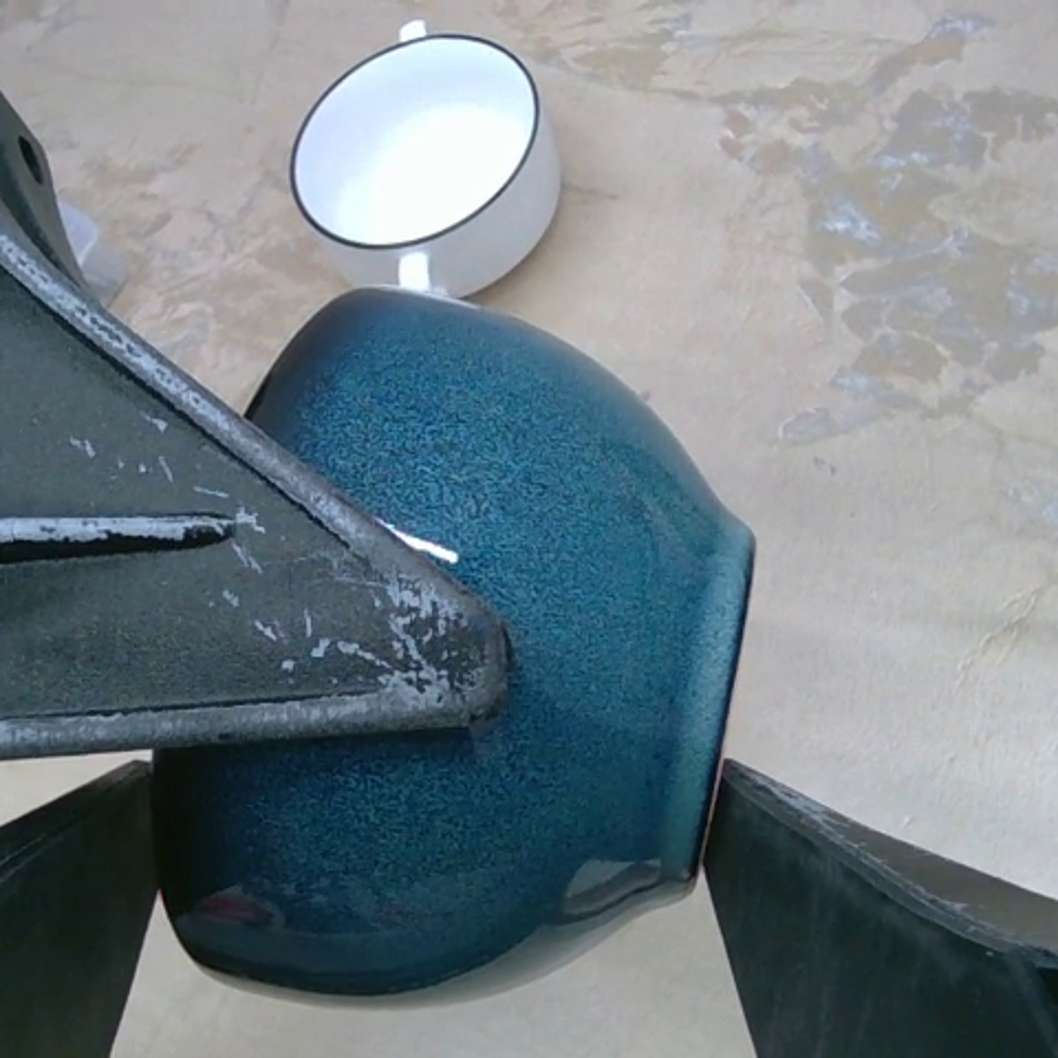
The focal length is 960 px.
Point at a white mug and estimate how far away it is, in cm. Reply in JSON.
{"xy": [428, 166], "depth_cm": 42.0}
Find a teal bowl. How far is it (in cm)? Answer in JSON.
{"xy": [602, 640], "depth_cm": 11.9}
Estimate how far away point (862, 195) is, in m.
0.37
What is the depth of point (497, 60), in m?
0.39
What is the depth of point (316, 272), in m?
0.45
